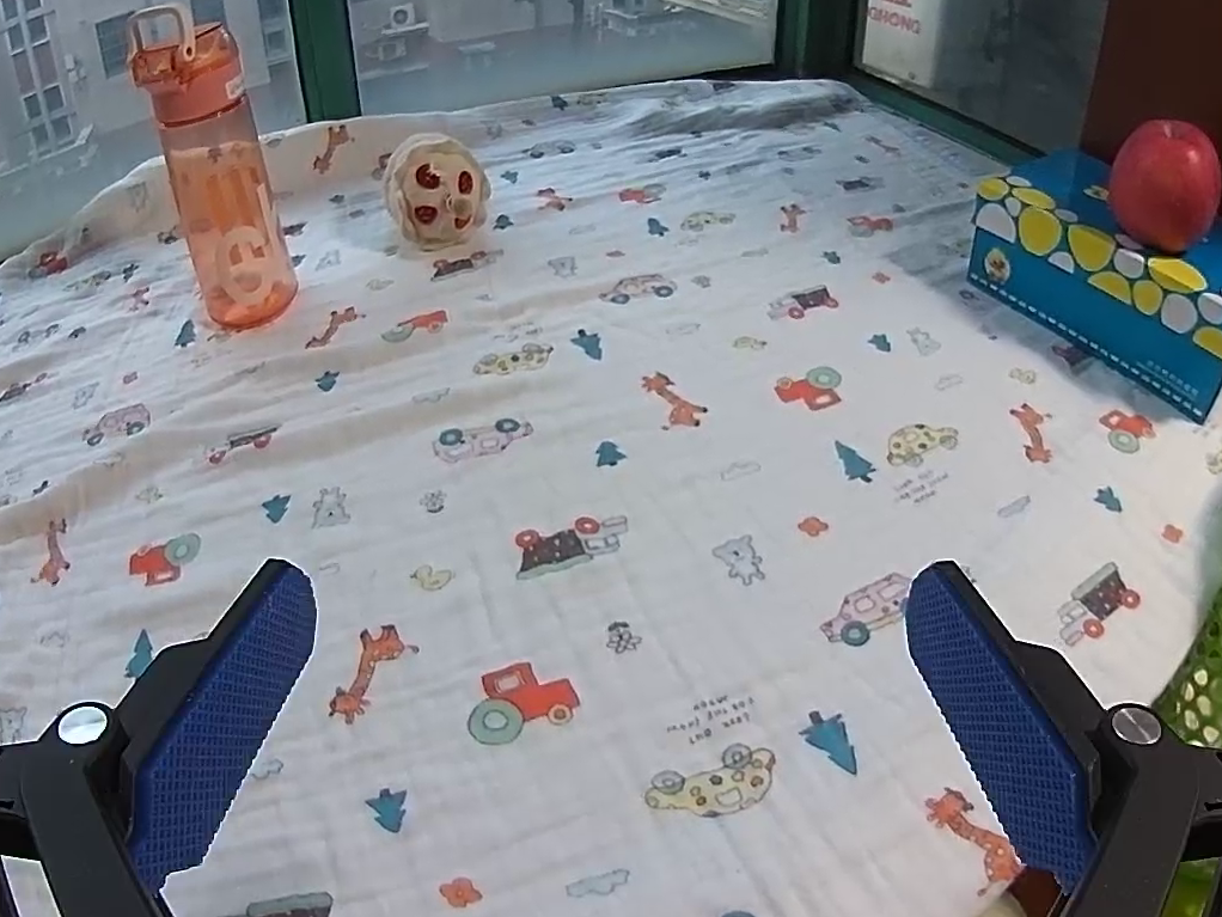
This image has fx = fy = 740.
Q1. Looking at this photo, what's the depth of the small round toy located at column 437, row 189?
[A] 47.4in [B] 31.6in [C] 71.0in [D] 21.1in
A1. [D]

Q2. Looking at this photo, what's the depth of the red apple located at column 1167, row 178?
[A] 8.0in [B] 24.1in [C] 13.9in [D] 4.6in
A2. [C]

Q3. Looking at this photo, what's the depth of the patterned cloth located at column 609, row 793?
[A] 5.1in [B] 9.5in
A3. [B]

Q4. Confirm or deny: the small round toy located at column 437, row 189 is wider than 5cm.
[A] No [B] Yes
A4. [B]

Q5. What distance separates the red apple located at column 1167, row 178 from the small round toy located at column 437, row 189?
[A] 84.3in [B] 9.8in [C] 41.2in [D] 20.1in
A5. [D]

